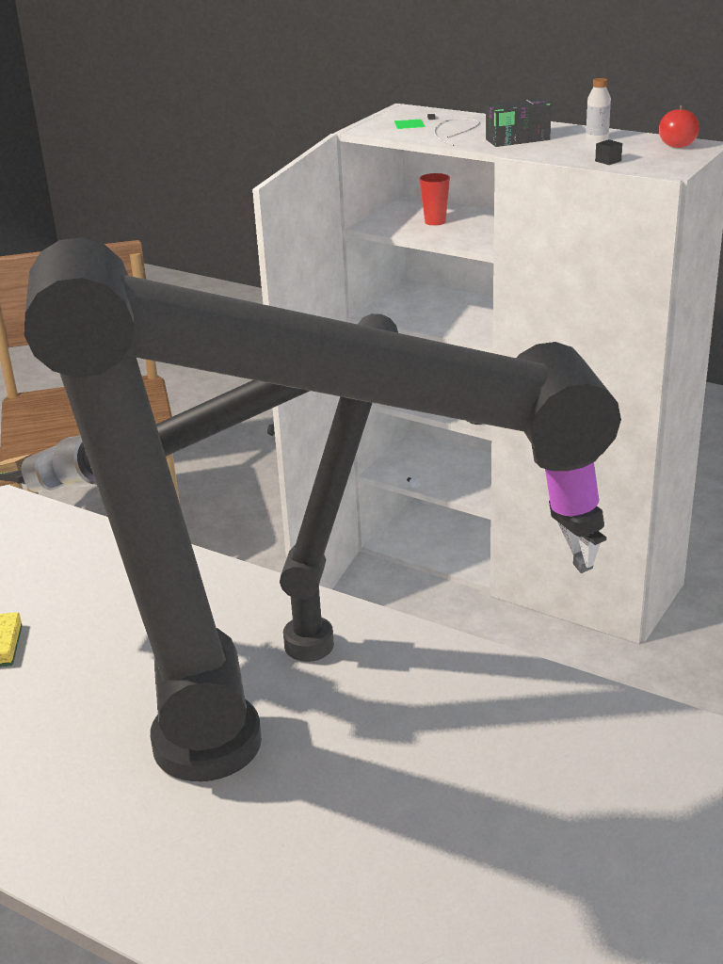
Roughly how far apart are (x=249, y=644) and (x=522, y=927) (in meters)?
0.616

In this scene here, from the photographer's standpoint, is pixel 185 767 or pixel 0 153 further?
pixel 0 153

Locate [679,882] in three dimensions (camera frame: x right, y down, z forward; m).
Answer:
(0.360, 0.454, 1.425)

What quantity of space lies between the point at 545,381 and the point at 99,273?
52.1cm

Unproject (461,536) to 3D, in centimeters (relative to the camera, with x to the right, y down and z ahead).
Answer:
(28.2, 15.2, 354.1)

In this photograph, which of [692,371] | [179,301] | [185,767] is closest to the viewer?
[179,301]

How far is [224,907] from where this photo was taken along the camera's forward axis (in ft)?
4.667

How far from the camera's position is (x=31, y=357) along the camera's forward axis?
472.6cm

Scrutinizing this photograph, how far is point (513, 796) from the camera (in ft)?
5.081

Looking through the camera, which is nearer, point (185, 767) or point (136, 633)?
point (185, 767)

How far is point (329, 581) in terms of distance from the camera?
334.7 cm

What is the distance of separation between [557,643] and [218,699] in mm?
1737

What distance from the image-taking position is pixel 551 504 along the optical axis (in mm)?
1566

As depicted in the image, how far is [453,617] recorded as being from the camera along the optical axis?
10.669 ft

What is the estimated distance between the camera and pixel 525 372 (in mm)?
1452

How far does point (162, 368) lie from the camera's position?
459.2 centimetres

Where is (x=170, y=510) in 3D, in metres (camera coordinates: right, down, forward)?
(-0.217, 0.033, 1.433)

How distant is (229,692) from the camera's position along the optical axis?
5.050ft

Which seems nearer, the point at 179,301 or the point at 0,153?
the point at 179,301

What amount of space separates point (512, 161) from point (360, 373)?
1467 mm

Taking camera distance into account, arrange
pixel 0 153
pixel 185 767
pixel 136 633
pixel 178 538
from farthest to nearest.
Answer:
pixel 0 153, pixel 136 633, pixel 185 767, pixel 178 538

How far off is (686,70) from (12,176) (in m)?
2.947

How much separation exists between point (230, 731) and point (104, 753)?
0.192 m
